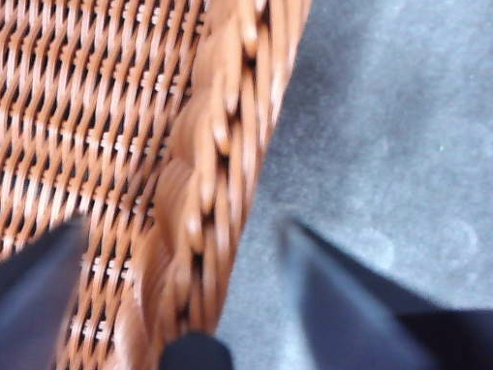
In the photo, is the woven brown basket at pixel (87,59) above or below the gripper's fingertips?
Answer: Above
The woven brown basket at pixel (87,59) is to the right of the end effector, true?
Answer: No
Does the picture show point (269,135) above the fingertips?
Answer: Yes
